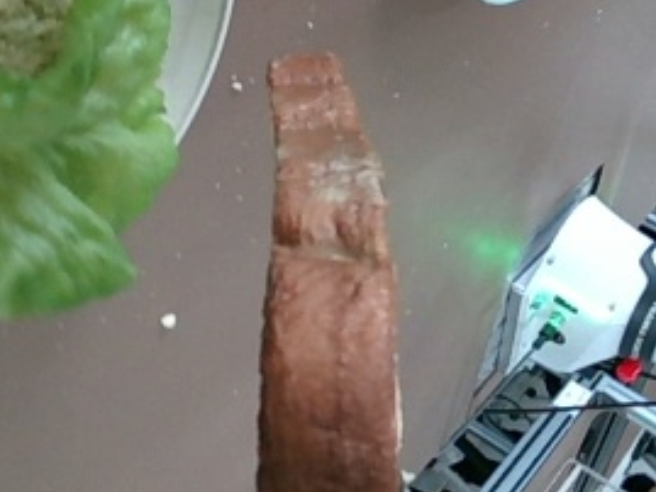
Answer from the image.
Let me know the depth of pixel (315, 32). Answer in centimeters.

44.9

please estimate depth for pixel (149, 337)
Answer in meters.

0.470

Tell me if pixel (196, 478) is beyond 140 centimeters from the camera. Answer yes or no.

no

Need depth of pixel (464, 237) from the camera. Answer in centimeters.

76.8

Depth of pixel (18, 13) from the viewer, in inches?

10.9

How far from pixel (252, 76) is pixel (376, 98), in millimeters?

122

